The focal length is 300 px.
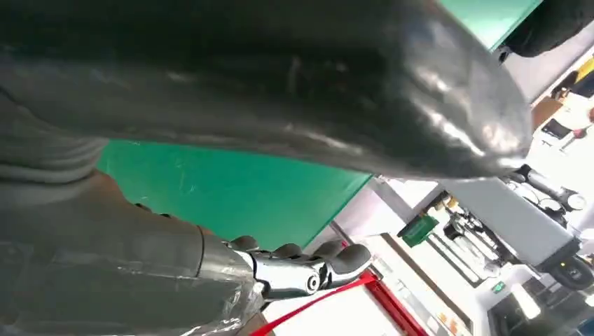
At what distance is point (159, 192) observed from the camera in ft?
1.222

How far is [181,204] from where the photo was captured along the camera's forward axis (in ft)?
1.363

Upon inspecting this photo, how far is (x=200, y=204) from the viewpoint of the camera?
441 millimetres

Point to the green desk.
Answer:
(232, 190)

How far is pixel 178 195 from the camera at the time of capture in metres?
0.397

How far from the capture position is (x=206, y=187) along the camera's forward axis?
1.391ft

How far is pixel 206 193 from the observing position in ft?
1.413
